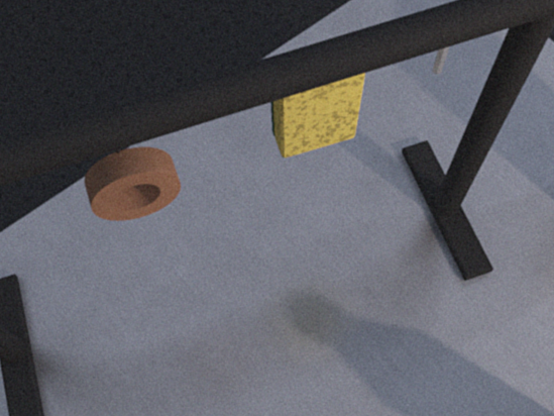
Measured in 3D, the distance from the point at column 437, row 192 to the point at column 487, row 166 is 7.2 cm.
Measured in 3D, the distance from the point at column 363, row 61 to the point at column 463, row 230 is 34.9 cm.
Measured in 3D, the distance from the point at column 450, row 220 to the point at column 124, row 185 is 39.9 cm.
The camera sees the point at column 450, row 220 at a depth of 70.8 cm.
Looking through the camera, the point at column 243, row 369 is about 66.2 cm away.
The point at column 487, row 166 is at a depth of 74.7 cm.
